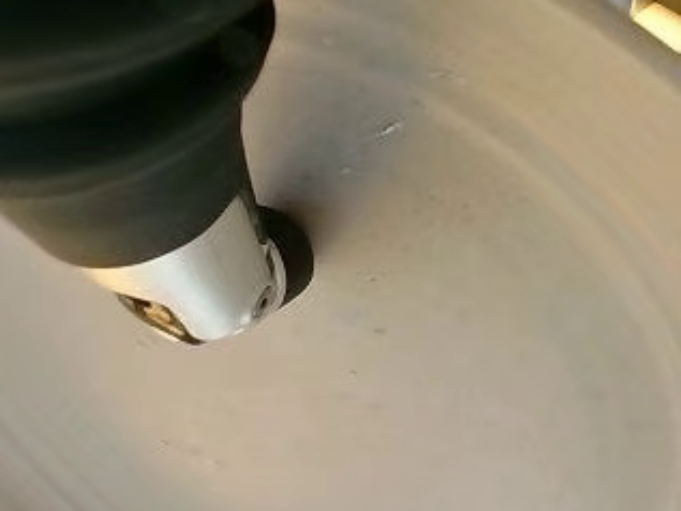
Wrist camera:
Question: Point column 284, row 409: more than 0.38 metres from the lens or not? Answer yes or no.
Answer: No.

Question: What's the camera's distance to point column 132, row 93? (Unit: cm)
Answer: 6.3 centimetres.

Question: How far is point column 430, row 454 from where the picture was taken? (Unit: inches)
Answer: 6.1 inches.

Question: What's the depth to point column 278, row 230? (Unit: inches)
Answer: 4.9 inches.

